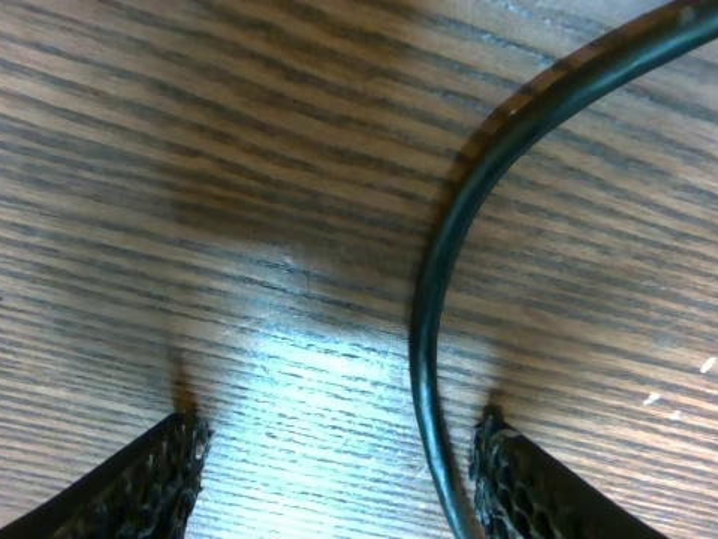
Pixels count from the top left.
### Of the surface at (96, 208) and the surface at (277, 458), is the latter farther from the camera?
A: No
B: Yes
B: Yes

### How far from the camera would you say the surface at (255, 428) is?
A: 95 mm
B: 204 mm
A: 95 mm

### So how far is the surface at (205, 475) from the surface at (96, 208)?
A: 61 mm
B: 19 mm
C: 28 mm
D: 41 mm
A: 61 mm

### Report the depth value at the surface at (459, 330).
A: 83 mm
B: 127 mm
A: 83 mm

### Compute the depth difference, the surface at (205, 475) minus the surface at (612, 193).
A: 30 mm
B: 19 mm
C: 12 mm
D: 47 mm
A: 30 mm

